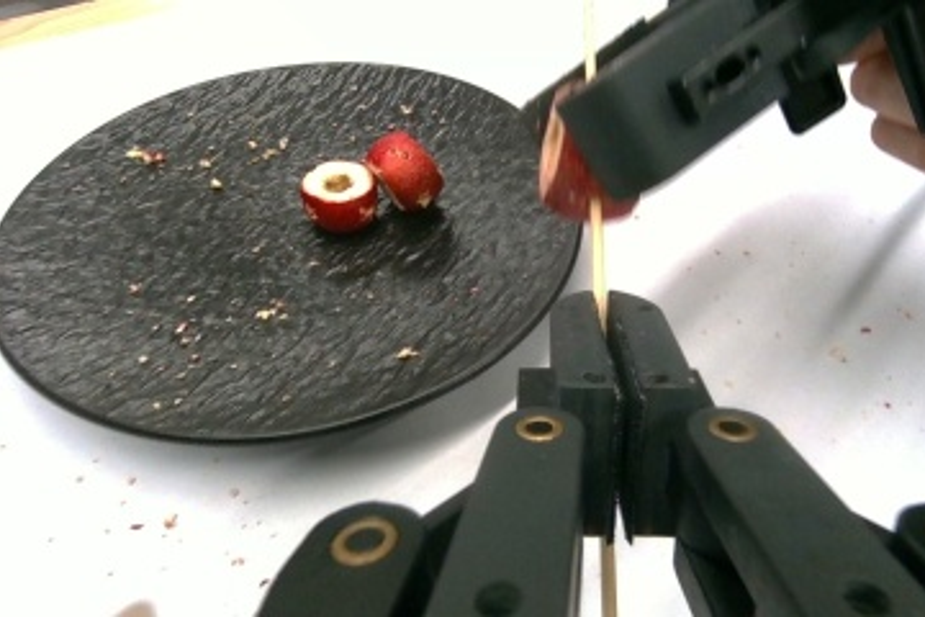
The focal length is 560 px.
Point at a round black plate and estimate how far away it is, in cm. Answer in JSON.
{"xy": [211, 325], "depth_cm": 18.6}
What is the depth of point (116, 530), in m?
0.154
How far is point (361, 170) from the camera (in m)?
0.221
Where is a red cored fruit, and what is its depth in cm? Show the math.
Pixel: (340, 194)
Edge pixels: (301, 196), (376, 196)
Size in the image = 376 - 301 = 75 px
Real size ≈ 2.8 cm
Distance from the camera = focal length * real size / size in the image = 560 * 2.8 / 75 = 20.9 cm
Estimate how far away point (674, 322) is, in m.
0.218
